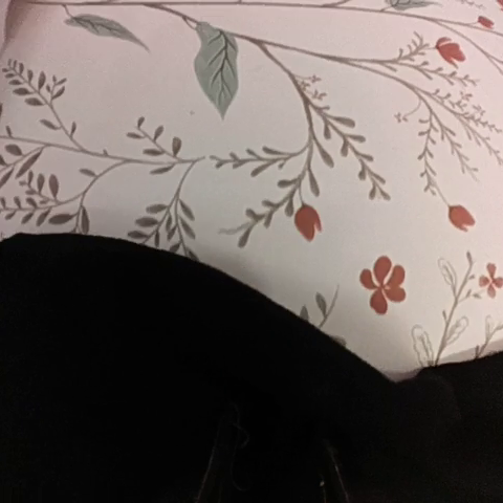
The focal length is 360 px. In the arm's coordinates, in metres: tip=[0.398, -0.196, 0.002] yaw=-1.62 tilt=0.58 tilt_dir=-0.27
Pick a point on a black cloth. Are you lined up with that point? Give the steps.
Black cloth: pixel (143, 377)
Spot straight below the gripper: (272, 427)
Error right in the picture ≈ -0.037 m
Error up in the picture ≈ 0.014 m
Picture right, in the arm's axes = (cos(yaw), sin(yaw)) = (cos(-1.62), sin(-1.62)) = (-0.049, -0.999)
Picture up, in the arm's axes = (-sin(yaw), cos(yaw)) = (0.999, -0.049)
Move = error right × picture right + error up × picture up = -0.037 × (-0.049, -0.999) + 0.014 × (0.999, -0.049) = (0.016, 0.036) m
New position = tip + move = (0.398, -0.196) + (0.016, 0.036) = (0.414, -0.160) m
Distance to move = √(0.016² + 0.036²) = 0.039 m
Lined up (within 0.02 m)? 0.039 ≥ 0.02, so no
